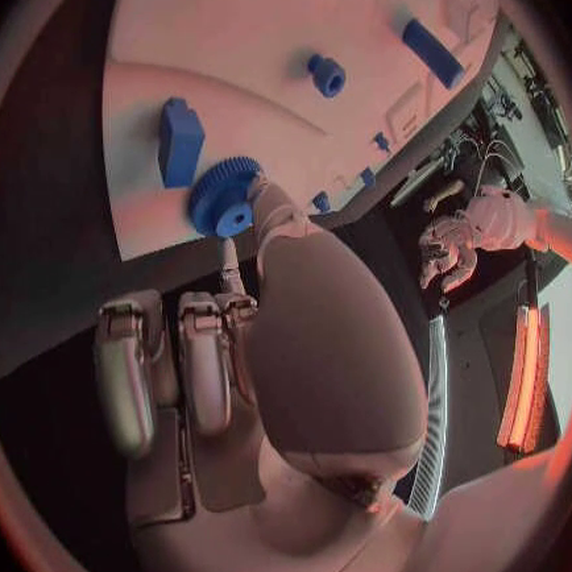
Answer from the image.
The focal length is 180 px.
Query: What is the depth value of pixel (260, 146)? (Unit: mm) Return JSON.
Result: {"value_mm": 99}
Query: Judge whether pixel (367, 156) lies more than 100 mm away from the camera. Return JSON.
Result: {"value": true}
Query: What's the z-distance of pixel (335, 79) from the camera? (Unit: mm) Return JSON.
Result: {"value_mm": 56}
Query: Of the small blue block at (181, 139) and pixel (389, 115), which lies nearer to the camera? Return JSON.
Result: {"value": "small blue block at (181, 139)"}
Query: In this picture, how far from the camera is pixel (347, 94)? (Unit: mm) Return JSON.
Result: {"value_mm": 90}
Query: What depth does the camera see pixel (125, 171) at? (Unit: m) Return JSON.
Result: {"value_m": 0.055}
